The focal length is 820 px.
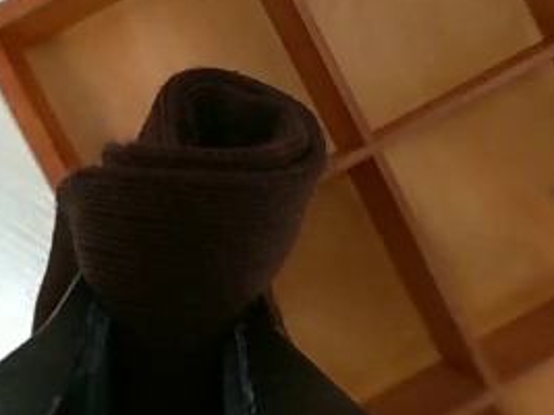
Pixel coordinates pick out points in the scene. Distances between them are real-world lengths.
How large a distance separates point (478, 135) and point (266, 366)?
0.213 m

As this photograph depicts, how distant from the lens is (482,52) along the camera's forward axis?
290 millimetres

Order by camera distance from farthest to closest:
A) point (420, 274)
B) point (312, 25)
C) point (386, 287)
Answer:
point (386, 287), point (420, 274), point (312, 25)

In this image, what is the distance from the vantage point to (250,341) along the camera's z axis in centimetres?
10.6

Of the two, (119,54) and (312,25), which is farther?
(119,54)

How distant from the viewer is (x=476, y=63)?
0.952 ft

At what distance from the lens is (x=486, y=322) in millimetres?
296

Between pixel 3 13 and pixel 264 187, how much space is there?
15.3 centimetres

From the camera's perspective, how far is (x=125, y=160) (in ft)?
0.339

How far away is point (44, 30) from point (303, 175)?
0.172 metres

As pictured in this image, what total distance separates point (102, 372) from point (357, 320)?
197 millimetres

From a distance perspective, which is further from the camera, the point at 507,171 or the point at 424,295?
the point at 507,171

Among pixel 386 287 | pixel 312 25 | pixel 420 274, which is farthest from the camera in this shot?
pixel 386 287

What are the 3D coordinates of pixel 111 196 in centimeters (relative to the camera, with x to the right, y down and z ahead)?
(-2.1, -0.1, 10.2)

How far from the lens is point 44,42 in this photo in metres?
0.267

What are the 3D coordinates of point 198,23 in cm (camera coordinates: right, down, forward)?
(-2.7, -6.3, 27.5)

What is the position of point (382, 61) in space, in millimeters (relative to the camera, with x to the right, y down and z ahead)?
(36, -51, 285)

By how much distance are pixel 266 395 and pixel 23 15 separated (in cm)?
17.6

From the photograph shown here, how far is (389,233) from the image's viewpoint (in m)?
0.271

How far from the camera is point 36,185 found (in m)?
0.277

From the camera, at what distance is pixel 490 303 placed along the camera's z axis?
29.6 cm
